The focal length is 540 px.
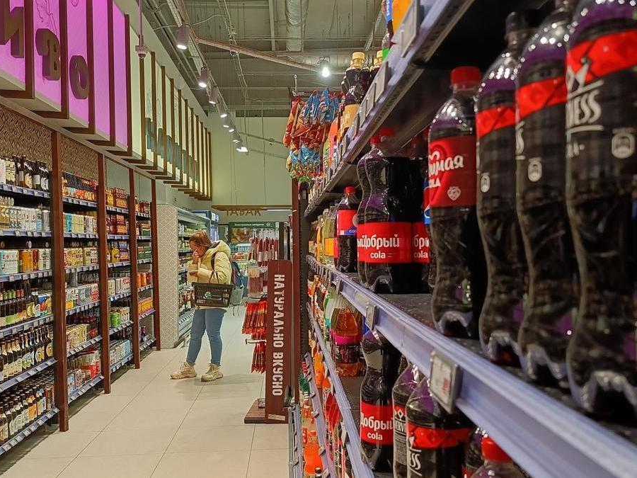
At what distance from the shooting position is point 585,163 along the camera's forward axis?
46cm

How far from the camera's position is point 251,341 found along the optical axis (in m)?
5.26

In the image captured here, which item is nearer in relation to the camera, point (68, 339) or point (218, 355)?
point (68, 339)

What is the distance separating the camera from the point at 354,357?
7.05 ft

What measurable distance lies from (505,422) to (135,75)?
7116 millimetres

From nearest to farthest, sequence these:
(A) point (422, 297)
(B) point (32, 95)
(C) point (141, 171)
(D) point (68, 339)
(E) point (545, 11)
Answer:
(E) point (545, 11)
(A) point (422, 297)
(B) point (32, 95)
(D) point (68, 339)
(C) point (141, 171)

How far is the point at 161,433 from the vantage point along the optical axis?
175 inches

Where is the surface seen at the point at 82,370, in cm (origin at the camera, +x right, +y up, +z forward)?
(-231, -129, 524)

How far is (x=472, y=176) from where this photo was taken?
79 cm

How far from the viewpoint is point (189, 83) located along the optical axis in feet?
44.4

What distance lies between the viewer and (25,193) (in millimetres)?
4123

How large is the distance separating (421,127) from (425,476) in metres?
1.04

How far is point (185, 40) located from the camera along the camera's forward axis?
5.94m

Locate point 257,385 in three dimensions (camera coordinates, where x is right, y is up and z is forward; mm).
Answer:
(-668, -1597, 5862)

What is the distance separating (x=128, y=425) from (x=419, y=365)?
14.5 ft

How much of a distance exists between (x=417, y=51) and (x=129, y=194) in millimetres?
6748

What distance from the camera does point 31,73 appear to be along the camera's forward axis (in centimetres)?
379

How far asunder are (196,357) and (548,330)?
6.19 m

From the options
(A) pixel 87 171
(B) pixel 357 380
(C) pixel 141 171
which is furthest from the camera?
(C) pixel 141 171

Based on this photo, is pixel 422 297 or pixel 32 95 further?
pixel 32 95

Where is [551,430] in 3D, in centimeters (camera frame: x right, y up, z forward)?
(20, -16, 45)

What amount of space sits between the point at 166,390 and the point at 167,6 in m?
6.74

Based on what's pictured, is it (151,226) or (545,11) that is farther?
(151,226)
